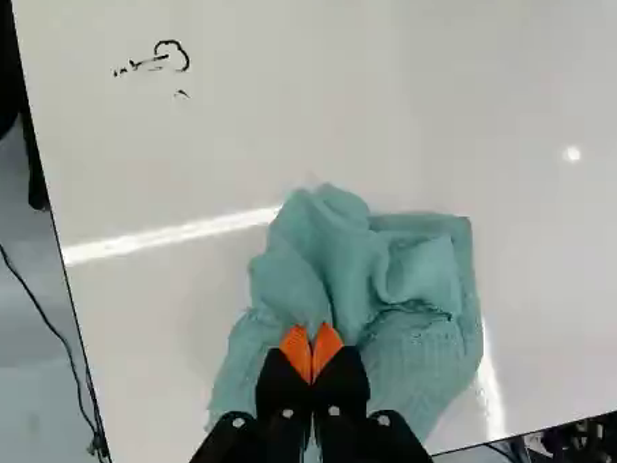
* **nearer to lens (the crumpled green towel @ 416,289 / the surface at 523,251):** crumpled green towel @ 416,289
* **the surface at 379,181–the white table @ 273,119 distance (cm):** 9.5
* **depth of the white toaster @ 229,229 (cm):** not in frame
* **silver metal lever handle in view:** no
